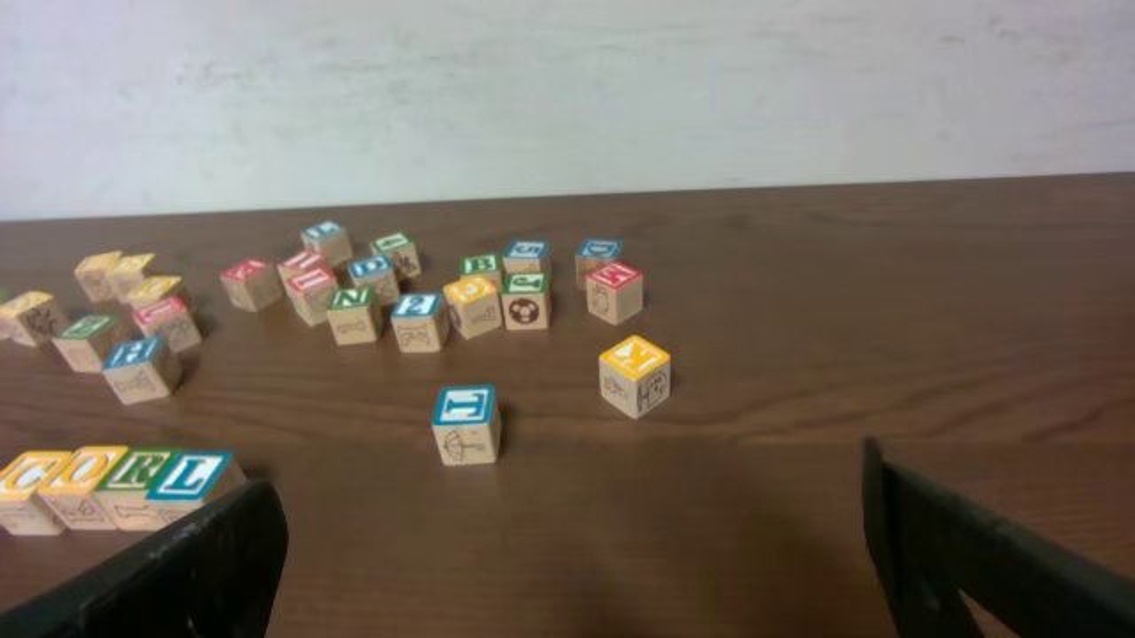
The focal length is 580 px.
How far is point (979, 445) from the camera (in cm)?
29.5
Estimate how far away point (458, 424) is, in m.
0.296
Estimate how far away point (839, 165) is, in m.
0.576
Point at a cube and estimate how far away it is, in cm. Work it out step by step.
Position in the image: (635, 362)
Opposite edges: (604, 396), (667, 356)
Span in pixels = √((667 - 604)² + (396 - 356)²) = 75 px
Physical span ≈ 4.4 cm
Depth = focal length · physical span / span in pixels = 580 · 4.4 / 75 = 34.0 cm
